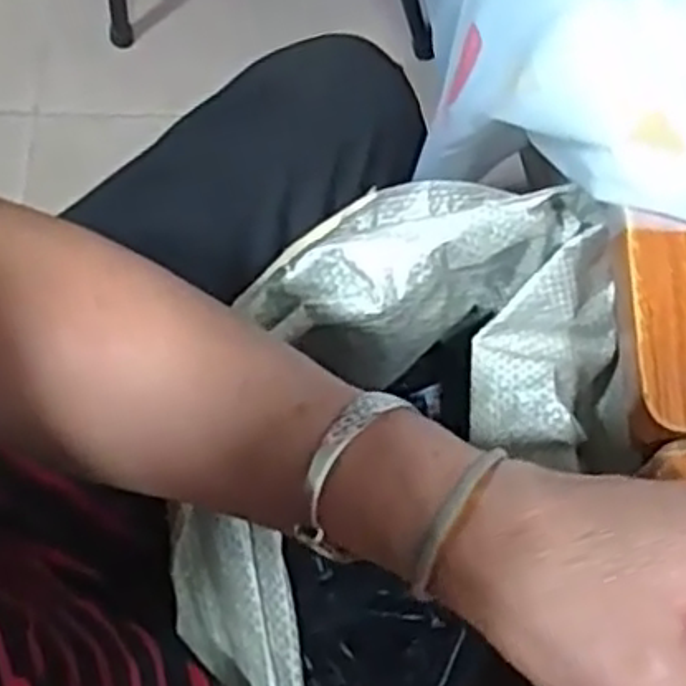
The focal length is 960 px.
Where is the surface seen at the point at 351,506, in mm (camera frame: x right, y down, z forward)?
(3, 45, 266)

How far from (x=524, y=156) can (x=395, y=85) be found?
88mm

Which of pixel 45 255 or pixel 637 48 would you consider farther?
pixel 637 48

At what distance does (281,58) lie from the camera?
585 millimetres

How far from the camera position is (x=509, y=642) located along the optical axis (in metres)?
0.25

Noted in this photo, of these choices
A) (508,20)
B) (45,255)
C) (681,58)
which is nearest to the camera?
(45,255)

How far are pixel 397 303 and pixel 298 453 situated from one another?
184 mm

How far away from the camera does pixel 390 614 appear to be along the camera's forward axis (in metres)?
0.57

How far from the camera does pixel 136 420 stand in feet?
1.00

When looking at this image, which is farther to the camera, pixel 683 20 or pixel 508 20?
pixel 508 20

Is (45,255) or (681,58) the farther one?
(681,58)

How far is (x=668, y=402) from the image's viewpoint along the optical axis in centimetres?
36.1

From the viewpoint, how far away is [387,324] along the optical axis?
1.501 ft

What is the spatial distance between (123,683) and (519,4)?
329 mm

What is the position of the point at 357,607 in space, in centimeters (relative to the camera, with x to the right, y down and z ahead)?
(1.1, 15.6, 56.9)

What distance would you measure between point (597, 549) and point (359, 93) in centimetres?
37.8

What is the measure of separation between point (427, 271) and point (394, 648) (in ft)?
0.82

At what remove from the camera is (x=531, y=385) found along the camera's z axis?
474mm

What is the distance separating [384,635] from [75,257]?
342mm

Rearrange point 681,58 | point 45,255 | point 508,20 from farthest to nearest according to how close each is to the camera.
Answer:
point 508,20 > point 681,58 > point 45,255

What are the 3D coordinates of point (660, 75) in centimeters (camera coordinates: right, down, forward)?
(13.7, -11.5, 40.0)

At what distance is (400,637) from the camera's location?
22.68 inches

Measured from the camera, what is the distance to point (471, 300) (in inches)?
19.74
